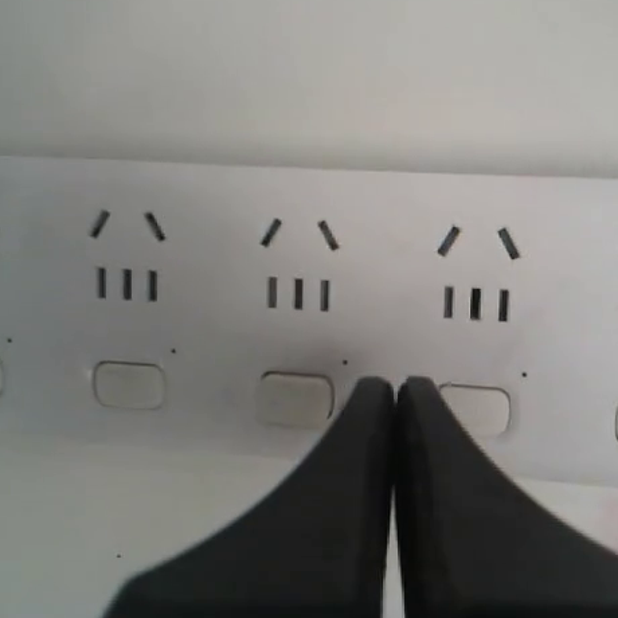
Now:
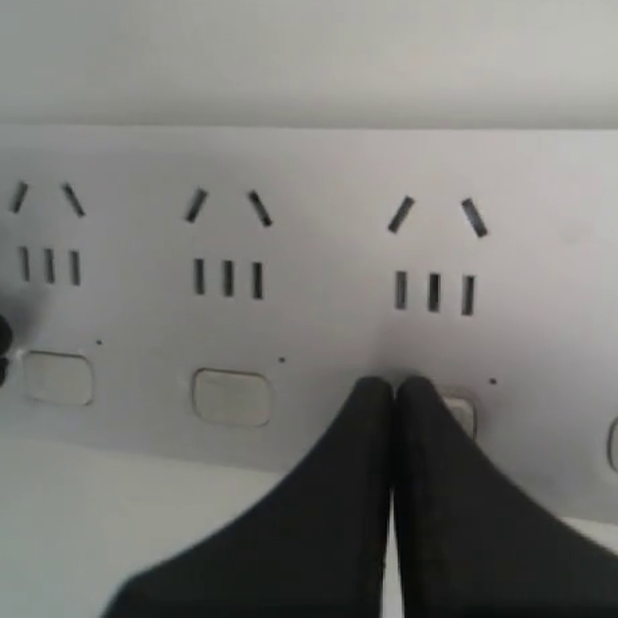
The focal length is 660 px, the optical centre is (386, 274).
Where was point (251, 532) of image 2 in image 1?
on the gripper
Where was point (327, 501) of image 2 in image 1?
on the gripper
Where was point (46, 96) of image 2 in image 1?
out of view
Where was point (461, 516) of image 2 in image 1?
on the gripper
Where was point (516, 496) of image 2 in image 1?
on the gripper
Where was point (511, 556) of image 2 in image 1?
on the gripper
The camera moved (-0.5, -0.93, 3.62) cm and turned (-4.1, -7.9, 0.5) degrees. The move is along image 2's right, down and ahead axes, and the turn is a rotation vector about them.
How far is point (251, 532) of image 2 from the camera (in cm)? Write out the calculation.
Match in image 1: it moves with the camera, so can't triangulate
Depth ≈ 6.7 cm
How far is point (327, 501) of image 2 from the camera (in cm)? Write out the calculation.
Match in image 1: it moves with the camera, so can't triangulate
Depth ≈ 7.5 cm
